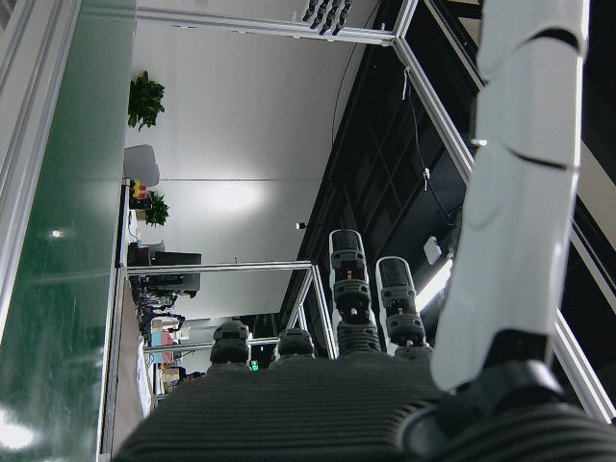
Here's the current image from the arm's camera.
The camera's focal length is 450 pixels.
**Question:** Find the distance between the surface at (528, 356) and the camera.
**Answer:** ~3.3in

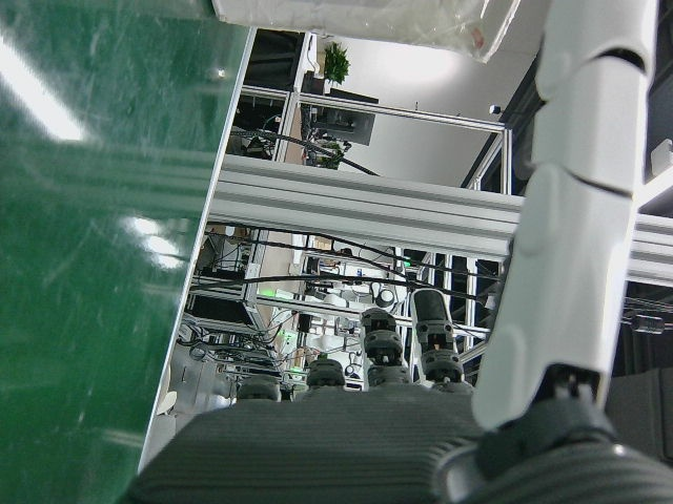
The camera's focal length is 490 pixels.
**Question:** Find the distance between the surface at (551, 372) and the camera.
**Answer:** ~3.3in

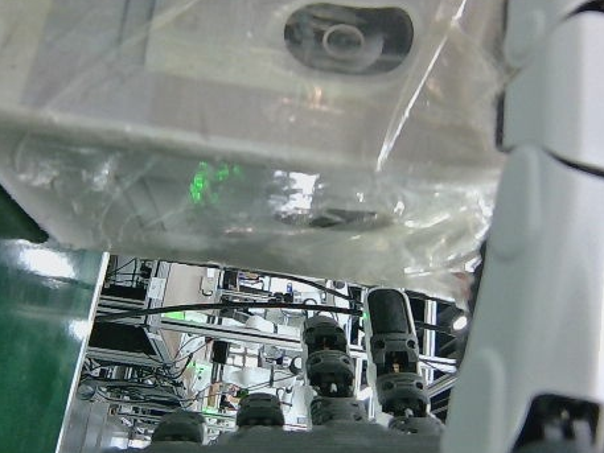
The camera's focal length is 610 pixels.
**Question:** Find the distance between the surface at (42, 214) and the camera.
**Answer:** ~6.7in

